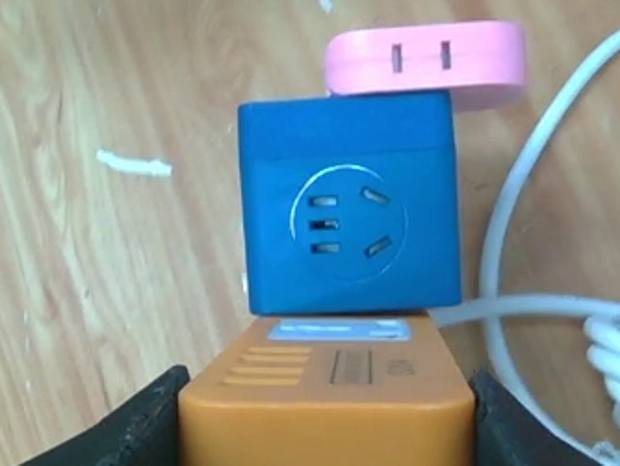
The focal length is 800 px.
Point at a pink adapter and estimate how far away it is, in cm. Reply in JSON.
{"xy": [465, 56], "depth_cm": 20.7}
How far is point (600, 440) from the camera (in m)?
0.302
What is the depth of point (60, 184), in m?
0.337
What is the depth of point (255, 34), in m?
0.342
